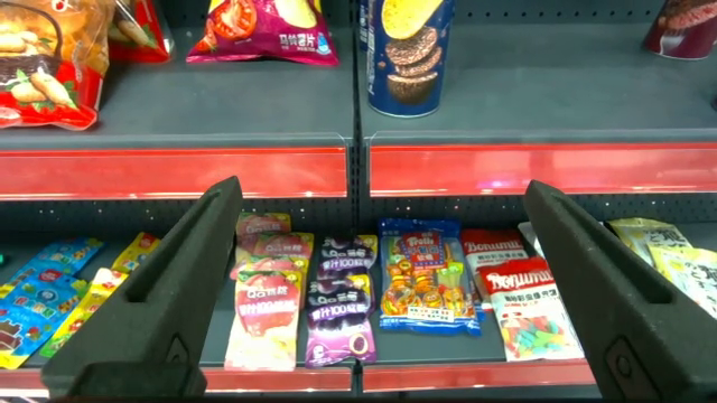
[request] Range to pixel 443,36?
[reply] 274 mm.
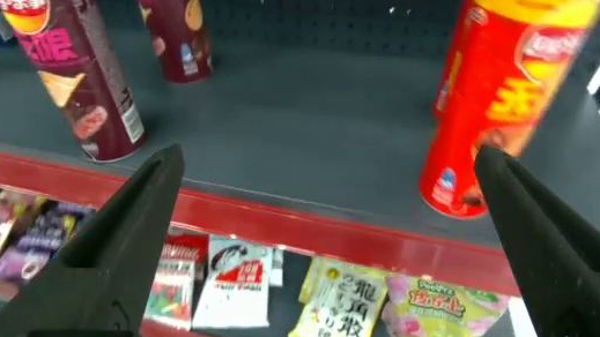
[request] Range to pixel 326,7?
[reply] 471 mm.
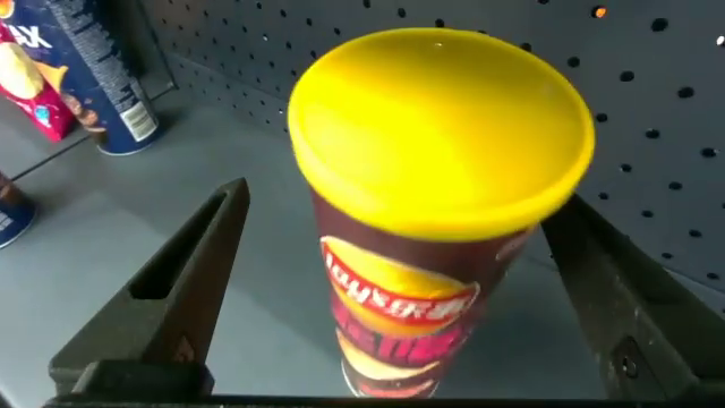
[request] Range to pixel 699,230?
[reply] 214 mm.
